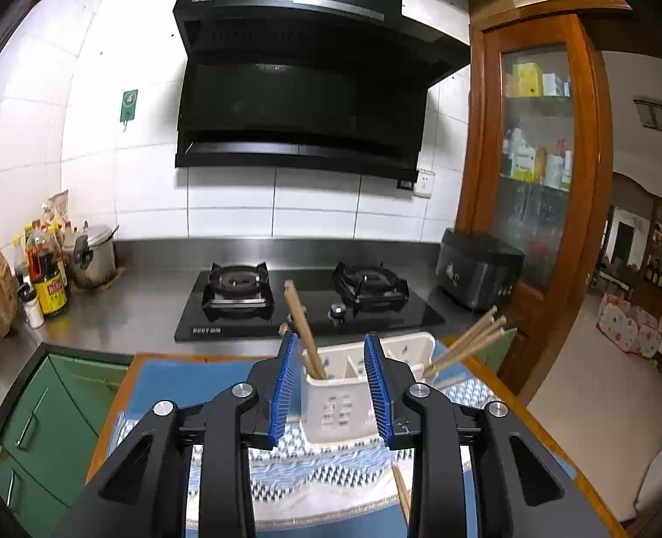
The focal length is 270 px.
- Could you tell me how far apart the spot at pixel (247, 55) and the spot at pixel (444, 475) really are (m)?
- About 0.997 meters.
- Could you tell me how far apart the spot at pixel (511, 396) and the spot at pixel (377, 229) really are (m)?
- About 0.829 meters.
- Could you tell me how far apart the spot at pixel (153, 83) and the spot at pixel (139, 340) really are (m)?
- About 0.891 meters.
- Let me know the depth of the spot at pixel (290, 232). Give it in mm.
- About 1014 millimeters.
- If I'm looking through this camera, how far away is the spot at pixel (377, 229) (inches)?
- About 43.4 inches.
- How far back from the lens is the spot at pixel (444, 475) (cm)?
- About 4.3 centimeters.
